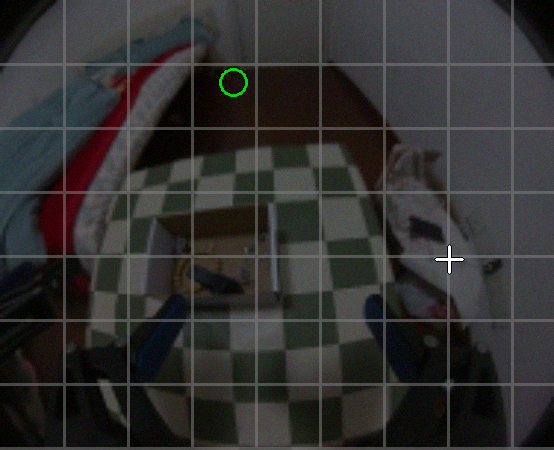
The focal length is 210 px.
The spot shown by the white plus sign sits 502mm from the camera.
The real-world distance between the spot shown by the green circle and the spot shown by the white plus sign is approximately 1972mm.
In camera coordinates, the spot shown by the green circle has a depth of 1507mm.
